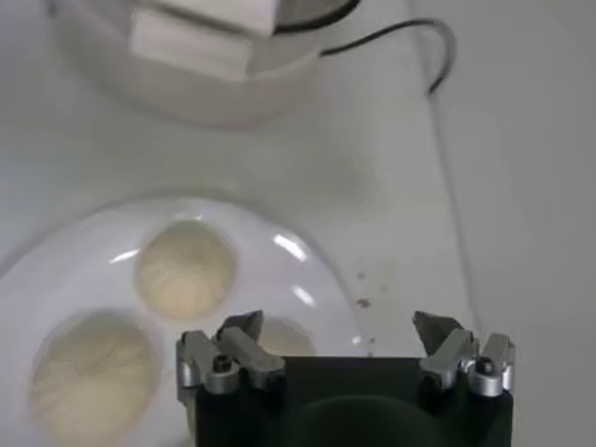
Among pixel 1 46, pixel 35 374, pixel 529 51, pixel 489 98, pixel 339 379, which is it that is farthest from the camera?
pixel 489 98

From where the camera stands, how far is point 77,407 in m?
0.30

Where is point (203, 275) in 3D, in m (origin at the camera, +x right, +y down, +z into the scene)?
(-0.082, 0.045, 0.352)

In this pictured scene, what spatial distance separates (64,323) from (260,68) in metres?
0.27

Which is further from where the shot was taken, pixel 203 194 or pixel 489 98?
pixel 489 98

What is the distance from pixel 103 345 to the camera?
31.7 cm

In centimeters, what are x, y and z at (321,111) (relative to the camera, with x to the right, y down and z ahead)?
(2.6, -12.3, 43.5)

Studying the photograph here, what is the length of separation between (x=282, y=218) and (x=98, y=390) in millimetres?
204

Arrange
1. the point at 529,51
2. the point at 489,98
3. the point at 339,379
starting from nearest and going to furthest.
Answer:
the point at 339,379
the point at 529,51
the point at 489,98

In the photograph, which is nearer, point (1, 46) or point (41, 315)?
point (41, 315)

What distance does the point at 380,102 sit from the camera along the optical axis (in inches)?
18.17

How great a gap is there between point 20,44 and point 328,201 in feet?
1.02

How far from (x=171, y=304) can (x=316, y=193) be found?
0.564ft

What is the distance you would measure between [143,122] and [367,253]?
9.79 inches

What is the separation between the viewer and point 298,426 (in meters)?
0.12

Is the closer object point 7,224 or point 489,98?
point 7,224

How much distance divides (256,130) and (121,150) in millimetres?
127

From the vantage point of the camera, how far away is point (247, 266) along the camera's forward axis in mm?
365

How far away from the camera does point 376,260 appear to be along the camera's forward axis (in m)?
0.40

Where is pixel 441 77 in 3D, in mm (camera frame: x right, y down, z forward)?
(185, -188, 501)

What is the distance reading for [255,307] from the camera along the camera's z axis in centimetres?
35.6

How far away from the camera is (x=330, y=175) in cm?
41.7

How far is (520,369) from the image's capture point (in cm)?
40.7
